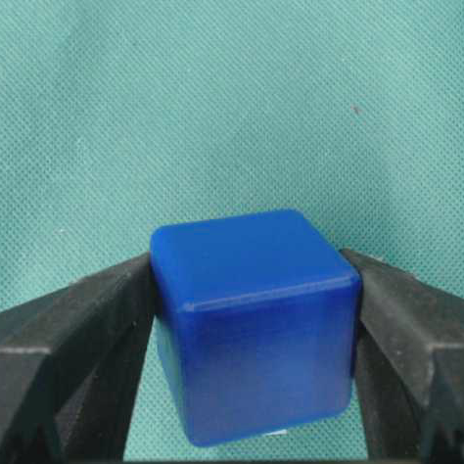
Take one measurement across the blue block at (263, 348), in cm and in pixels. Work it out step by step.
Real span ≈ 5.0 cm
Opposite edges: (246, 215), (275, 431)
Span in pixels = √((275 − 246)² + (431 − 215)²) = 218 px
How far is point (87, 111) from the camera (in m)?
0.197
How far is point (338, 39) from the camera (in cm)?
20.4
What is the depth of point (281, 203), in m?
0.196
